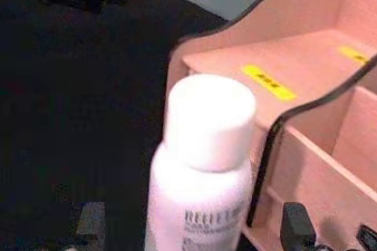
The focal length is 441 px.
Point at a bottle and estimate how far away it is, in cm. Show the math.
Pixel: (198, 178)
Opposite edges: (149, 190), (249, 198)
Size in pixels = √((249 − 149)² + (198 − 190)²) = 100 px
Physical size ≈ 4.2 cm
Distance from the camera = focal length × physical size / size in pixels = 441 × 4.2 / 100 = 18.5 cm
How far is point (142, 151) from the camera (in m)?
0.368
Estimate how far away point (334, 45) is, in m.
0.384
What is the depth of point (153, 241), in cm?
20.0
